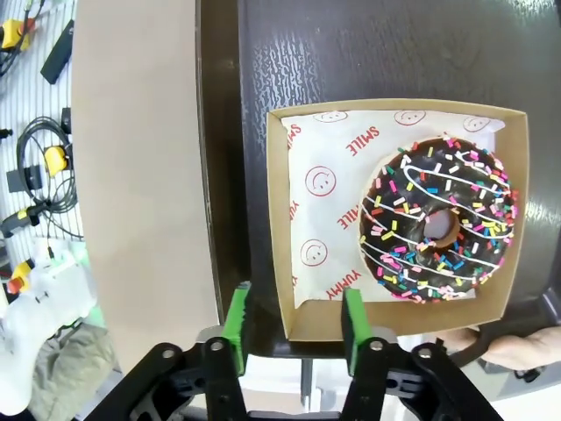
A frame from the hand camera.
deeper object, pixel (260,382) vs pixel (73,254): Pixel (73,254).
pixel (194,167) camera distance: 42.5 centimeters.
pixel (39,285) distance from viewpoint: 54.4 centimeters.
